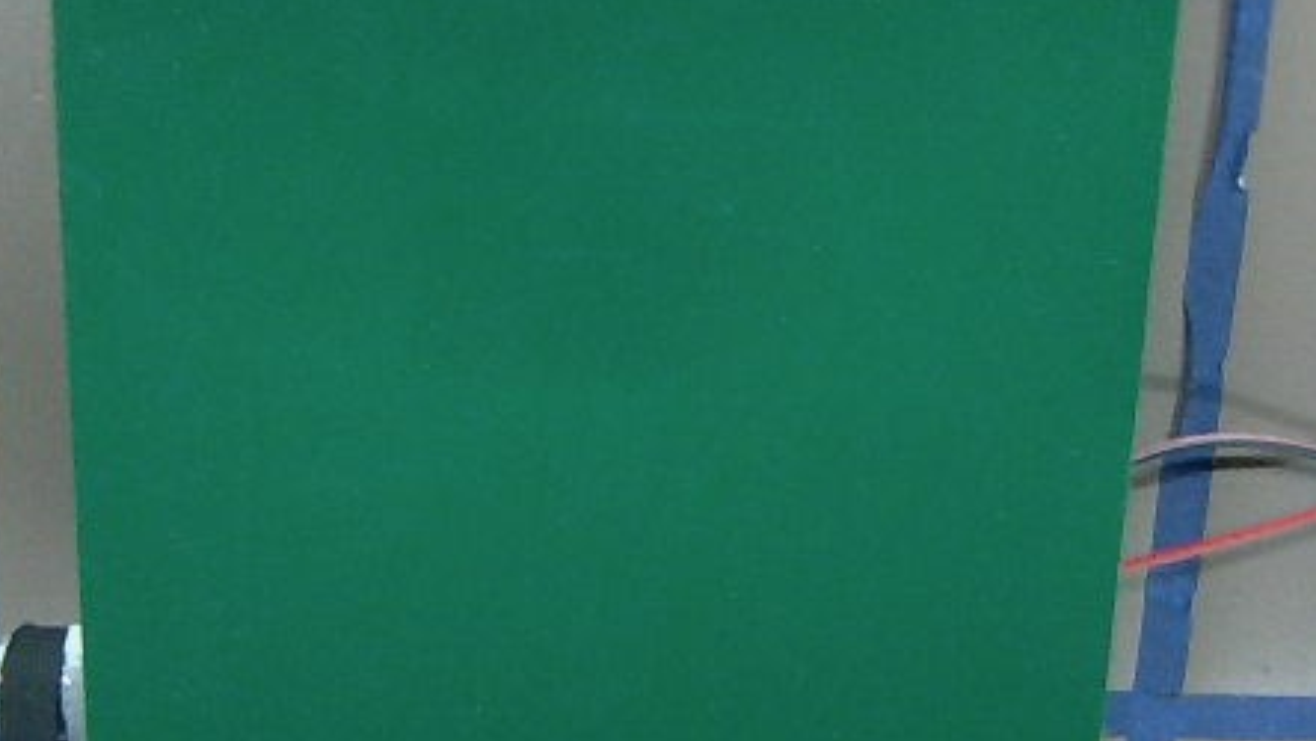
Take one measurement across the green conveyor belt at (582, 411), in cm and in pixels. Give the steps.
Real size: about 14.7 cm
Edges: (75, 411), (1130, 411)
Apparent size = 1130 - 75 = 1055 px
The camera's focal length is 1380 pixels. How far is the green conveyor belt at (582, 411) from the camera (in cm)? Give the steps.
Distance = focal length * real size / apparent size = 1380 * 14.7 / 1055 = 19.2 cm
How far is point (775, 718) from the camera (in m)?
0.203
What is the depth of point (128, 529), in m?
0.195
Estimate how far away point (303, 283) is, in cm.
18.9
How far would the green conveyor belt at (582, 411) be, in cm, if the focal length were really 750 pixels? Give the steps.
Distance = focal length * real size / apparent size = 750 * 14.7 / 1055 = 10.5 cm
